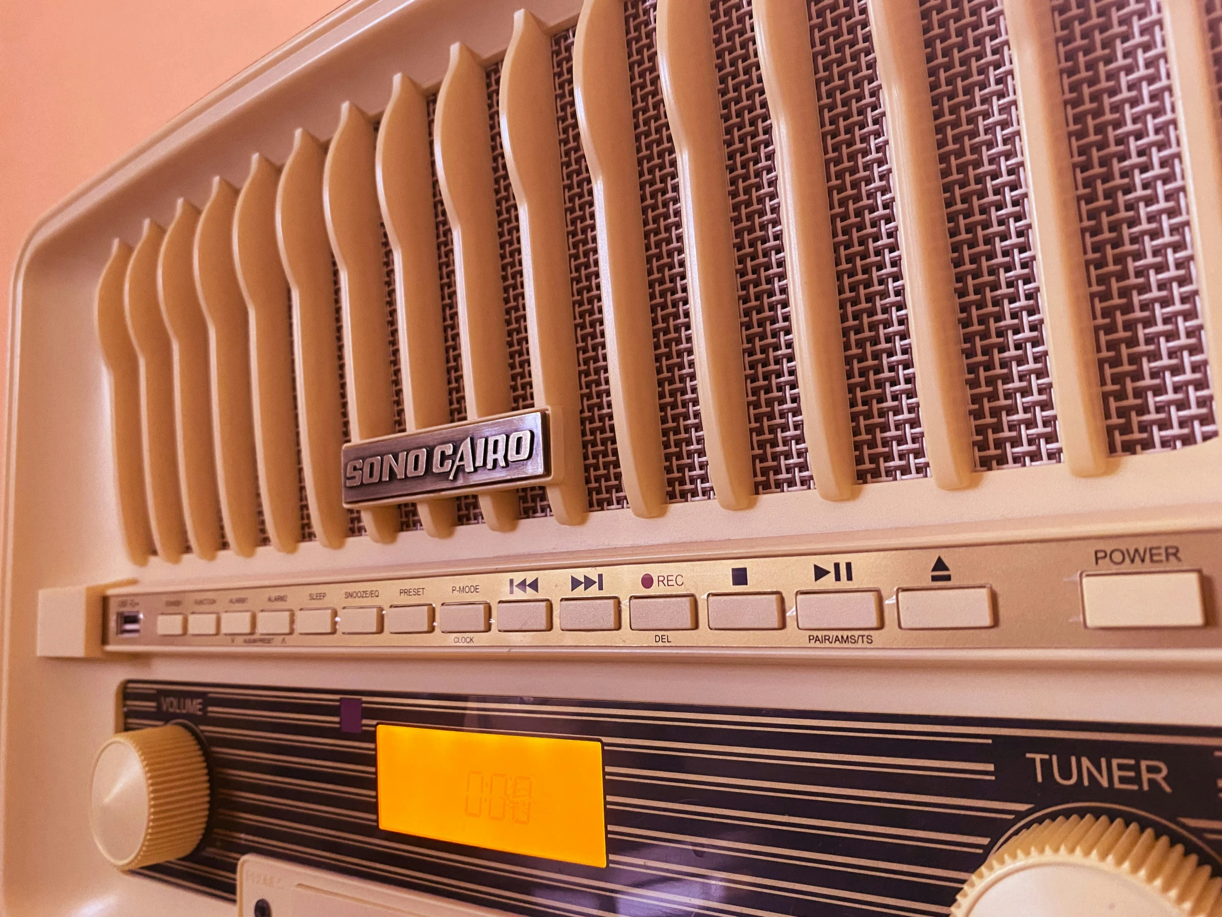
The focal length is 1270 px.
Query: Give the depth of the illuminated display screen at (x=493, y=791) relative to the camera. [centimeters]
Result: Roughly 31.8 cm from the viewpoint.
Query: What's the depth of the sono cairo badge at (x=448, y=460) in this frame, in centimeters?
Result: Approximately 31.7 cm.
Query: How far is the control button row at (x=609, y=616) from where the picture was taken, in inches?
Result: Roughly 11.2 in from the viewpoint.
